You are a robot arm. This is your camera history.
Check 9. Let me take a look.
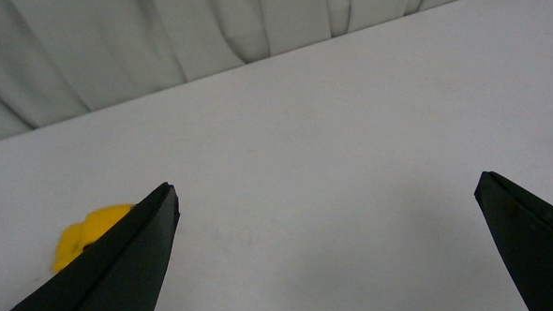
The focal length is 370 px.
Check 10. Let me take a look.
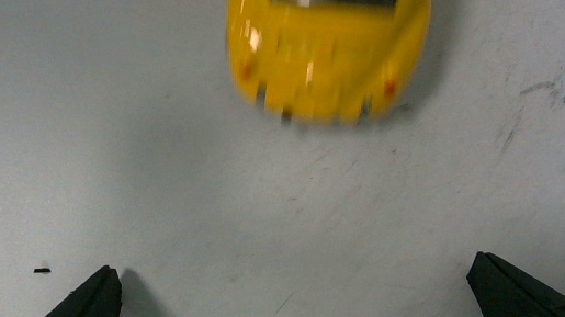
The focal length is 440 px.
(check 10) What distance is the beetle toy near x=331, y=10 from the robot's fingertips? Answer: 5.8 centimetres
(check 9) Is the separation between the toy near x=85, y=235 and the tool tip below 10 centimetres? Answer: No
